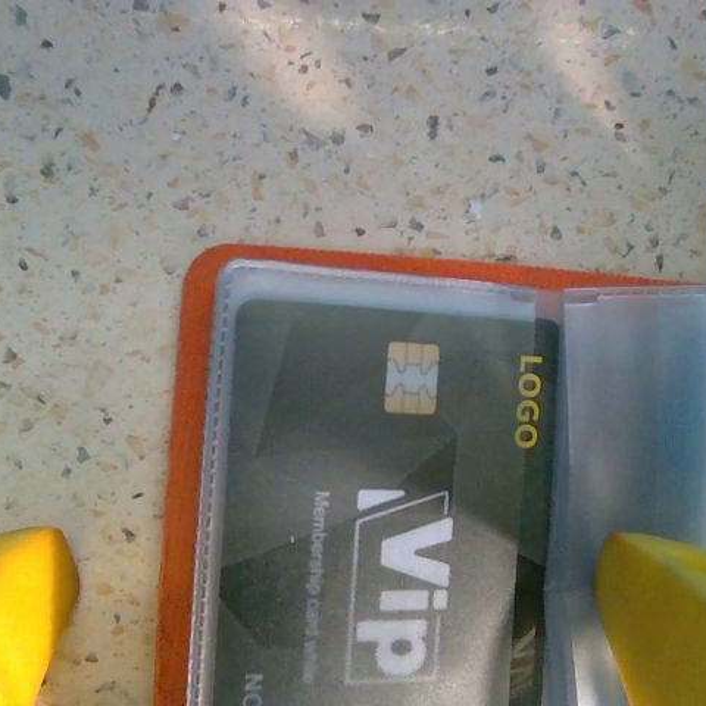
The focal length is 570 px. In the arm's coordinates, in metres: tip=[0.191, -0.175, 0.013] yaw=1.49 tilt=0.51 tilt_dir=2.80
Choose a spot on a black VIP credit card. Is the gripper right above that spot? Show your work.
Black VIP credit card: pixel (383, 525)
Going straight down, the gripper lands at: (329, 562)
Gap right in the image ≈ 0.009 m
Gap up in the image ≈ 0.006 m
Image right, in the arm's axes = (cos(yaw), sin(yaw)) = (cos(1.49), sin(1.49)) = (0.081, 0.997)
Image up, in the arm's axes = (-sin(yaw), cos(yaw)) = (-0.997, 0.081)
Move = gap right × image right + gap up × image up = 0.009 × (0.081, 0.997) + 0.006 × (-0.997, 0.081) = (-0.005, 0.009) m
Target = tip + move = (0.191, -0.175) + (-0.005, 0.009) = (0.186, -0.166) m
Length of the move = √((-0.005)² + 0.009²) = 0.010 m
Lined up (within 0.02 m)? 0.010 < 0.02, so yes
